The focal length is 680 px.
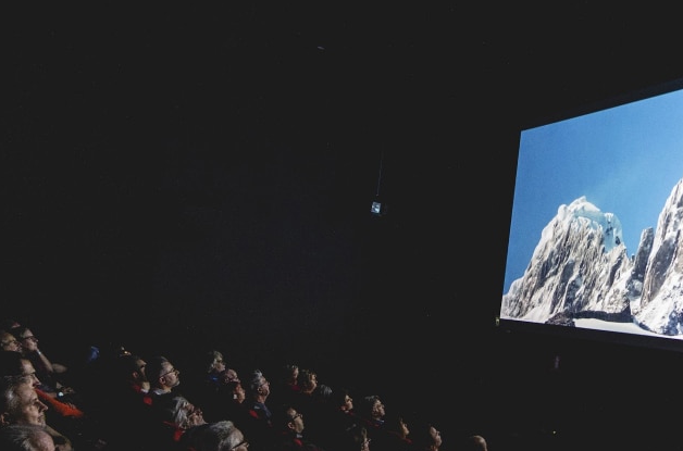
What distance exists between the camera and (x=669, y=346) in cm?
442

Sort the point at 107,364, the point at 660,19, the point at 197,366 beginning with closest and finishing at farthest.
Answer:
the point at 660,19 < the point at 107,364 < the point at 197,366

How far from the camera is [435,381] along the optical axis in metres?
7.39

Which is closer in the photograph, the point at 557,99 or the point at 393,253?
the point at 557,99

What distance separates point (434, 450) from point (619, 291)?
2.06 metres

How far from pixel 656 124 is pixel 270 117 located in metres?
4.81

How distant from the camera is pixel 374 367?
8.41 metres

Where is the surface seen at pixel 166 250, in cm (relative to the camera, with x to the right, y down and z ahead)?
(-187, 34, 813)

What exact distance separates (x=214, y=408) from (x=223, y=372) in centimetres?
119

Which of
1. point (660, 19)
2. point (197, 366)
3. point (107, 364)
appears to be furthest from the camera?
point (197, 366)

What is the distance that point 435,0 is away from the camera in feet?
17.2

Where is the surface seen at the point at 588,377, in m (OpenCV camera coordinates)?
(2.15, 1.31, 5.48)

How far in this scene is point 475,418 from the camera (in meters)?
6.65

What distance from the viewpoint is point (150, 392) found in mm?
4687

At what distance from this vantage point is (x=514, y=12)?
17.0 feet

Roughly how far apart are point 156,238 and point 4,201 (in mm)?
1474

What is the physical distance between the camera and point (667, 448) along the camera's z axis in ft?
15.2

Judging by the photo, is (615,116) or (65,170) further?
(65,170)

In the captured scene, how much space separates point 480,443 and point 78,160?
5.90 metres

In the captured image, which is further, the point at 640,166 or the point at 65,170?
the point at 65,170

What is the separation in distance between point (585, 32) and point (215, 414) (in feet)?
12.9

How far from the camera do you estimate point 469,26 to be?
18.3 feet

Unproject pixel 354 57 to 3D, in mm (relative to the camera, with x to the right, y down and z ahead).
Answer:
(193, -1579, 6895)
